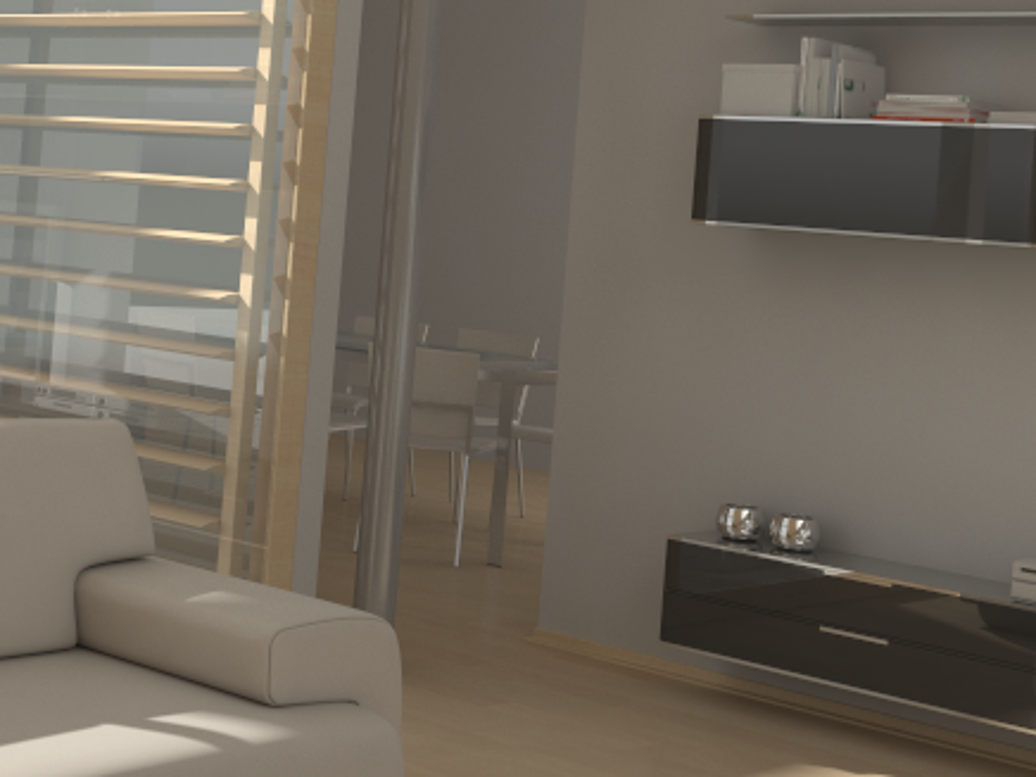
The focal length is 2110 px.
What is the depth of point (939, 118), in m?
5.64
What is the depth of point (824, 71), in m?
5.92
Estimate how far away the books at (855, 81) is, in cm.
586.2
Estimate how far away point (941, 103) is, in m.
5.65
